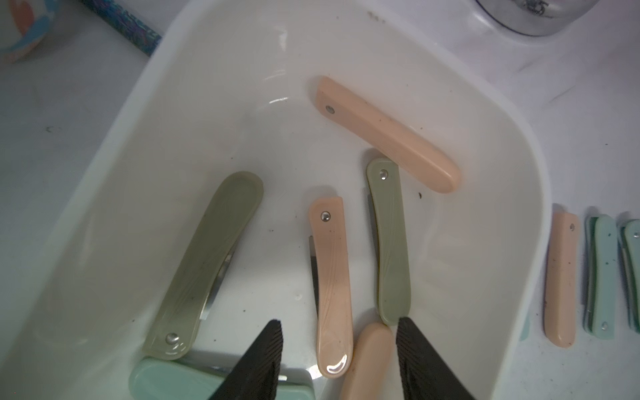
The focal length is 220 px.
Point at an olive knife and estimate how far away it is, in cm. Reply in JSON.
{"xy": [389, 242], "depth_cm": 13.8}
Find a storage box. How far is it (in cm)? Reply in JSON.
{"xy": [512, 173], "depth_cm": 10.9}
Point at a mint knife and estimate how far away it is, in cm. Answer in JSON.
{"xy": [165, 379], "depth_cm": 11.1}
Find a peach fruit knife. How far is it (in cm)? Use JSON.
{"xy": [331, 287], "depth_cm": 13.1}
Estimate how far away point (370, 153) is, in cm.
14.4
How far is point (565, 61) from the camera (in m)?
0.192
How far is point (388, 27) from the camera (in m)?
0.085
